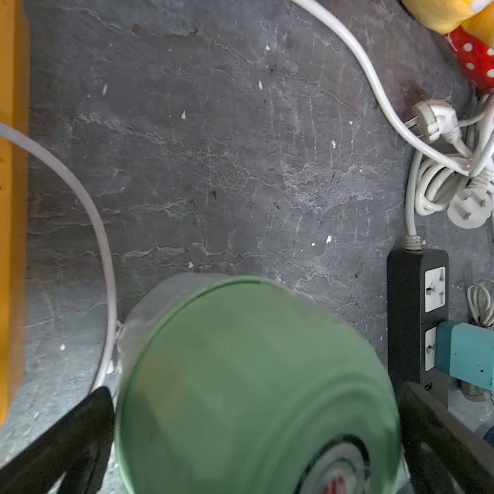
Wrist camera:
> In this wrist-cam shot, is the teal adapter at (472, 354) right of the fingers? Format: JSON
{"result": true}
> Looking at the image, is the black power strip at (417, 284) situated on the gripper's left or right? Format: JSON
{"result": "right"}
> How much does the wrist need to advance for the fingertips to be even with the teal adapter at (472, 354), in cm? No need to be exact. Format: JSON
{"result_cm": 11}
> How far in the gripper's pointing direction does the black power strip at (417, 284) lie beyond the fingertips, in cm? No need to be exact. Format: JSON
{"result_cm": 14}
